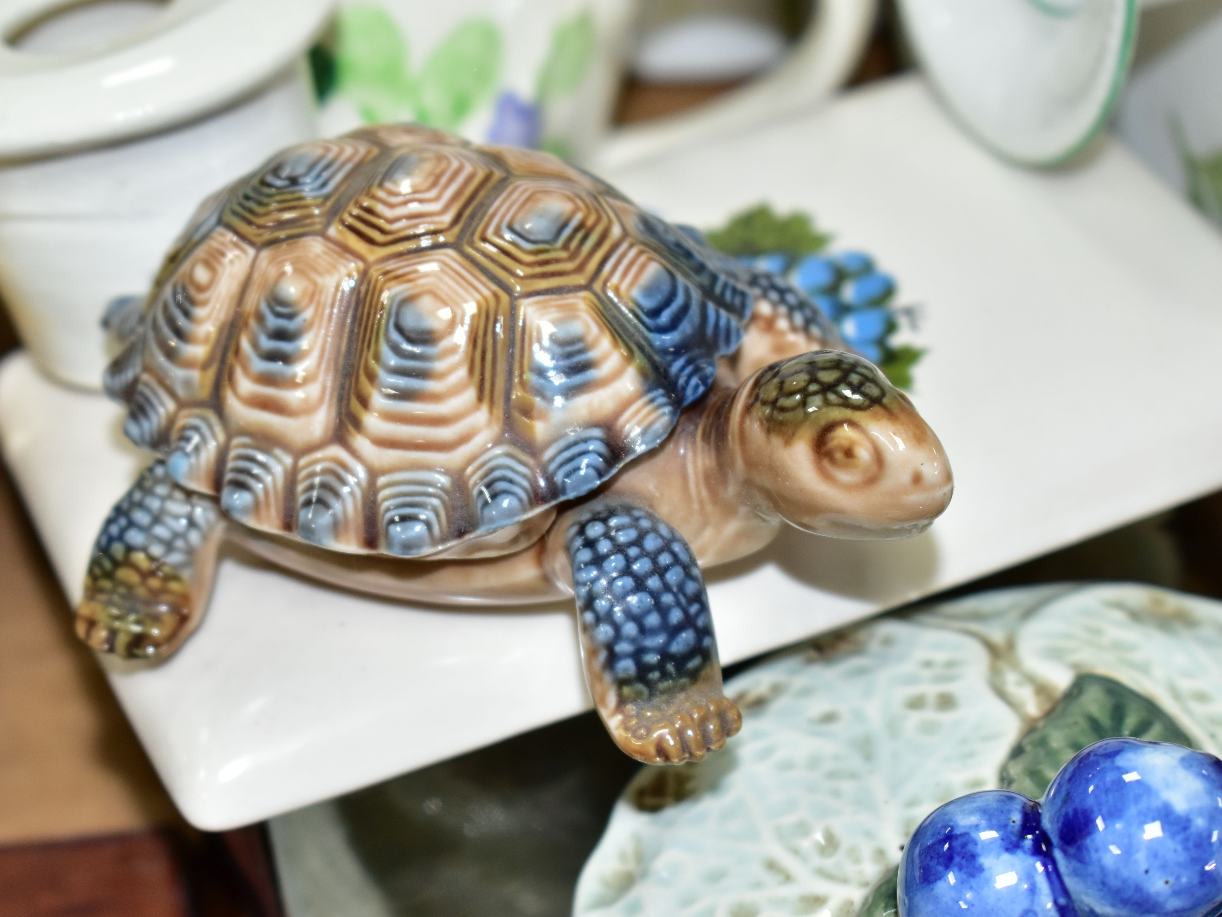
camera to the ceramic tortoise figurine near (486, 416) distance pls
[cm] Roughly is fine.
Roughly 33 cm from the viewpoint.

